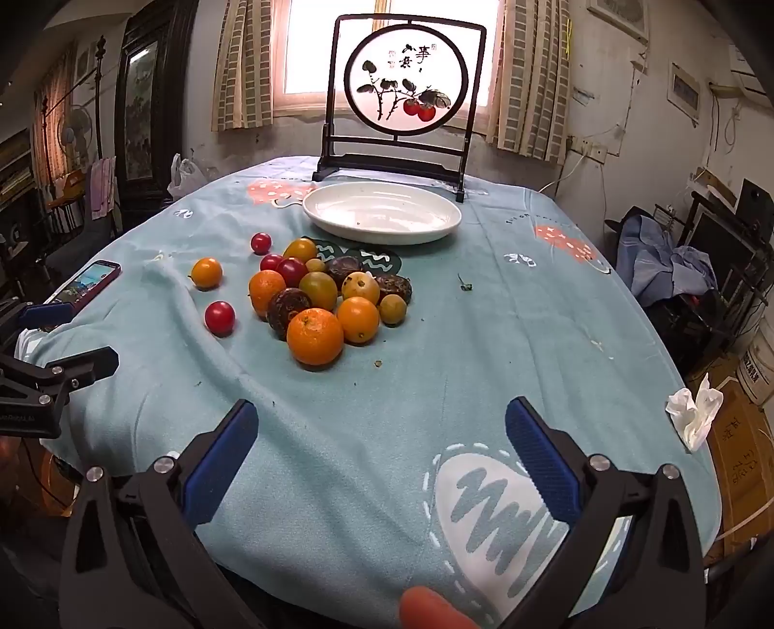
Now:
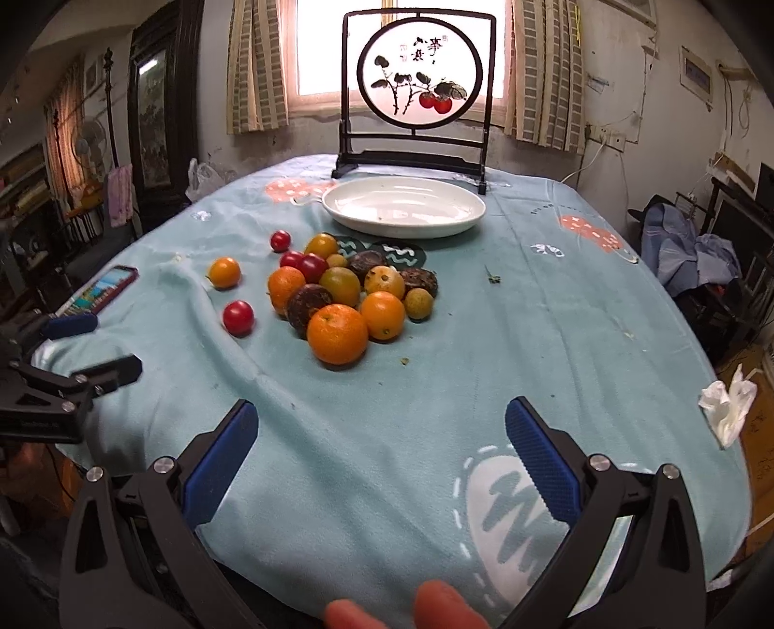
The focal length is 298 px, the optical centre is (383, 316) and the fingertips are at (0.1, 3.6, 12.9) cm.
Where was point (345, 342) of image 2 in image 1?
[322, 345]
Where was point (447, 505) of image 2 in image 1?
[417, 497]
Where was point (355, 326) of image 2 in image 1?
[332, 329]
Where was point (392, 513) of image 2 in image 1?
[366, 503]
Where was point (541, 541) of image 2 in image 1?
[508, 533]
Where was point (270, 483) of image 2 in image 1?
[253, 476]
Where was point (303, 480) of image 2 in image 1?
[284, 473]
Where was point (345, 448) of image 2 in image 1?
[323, 443]
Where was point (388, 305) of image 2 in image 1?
[363, 310]
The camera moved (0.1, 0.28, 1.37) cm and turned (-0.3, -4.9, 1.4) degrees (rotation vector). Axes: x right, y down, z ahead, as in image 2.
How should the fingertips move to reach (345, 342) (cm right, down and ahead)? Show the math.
In image 1: (322, 345)
Lens distortion: small
Without the rotation = (322, 345) rotated by (0.3, 4.9, -1.4) degrees = (349, 344)
Shift in x = 349 - 345 = 4 px, too small to triangulate
Depth: about 20.9 cm
Right of the camera = (x - centre x) * depth / focal length = (345 - 383) * 20.9 / 298 = -2.7 cm
Down from the camera = (y - centre y) * depth / focal length = (342 - 316) * 20.9 / 298 = 1.8 cm
Offset = (right, down, depth) - fingertips = (-2.7, 1.8, 20.9) - (0.1, 3.6, 12.9) = (-2.8, -1.8, 8.0) cm
Between the fingers? no
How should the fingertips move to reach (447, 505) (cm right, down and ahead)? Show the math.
In image 1: (417, 497)
Lens distortion: too large to triangulate
Depth: about 13.1 cm
Right of the camera: about 3.4 cm
Down from the camera: about 9.9 cm
Offset = (right, down, depth) - fingertips = (3.4, 9.9, 13.1) - (0.1, 3.6, 12.9) = (3.3, 6.3, 0.2) cm
Between the fingers? no
